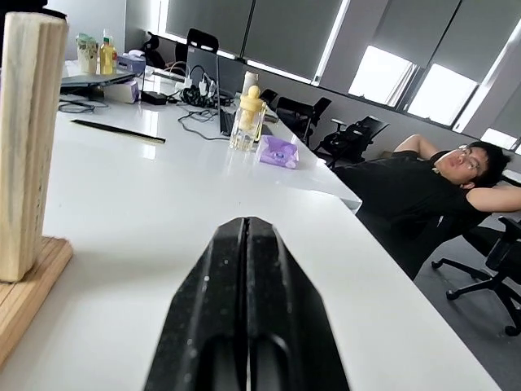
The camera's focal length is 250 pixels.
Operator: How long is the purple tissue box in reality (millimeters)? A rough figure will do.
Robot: 125
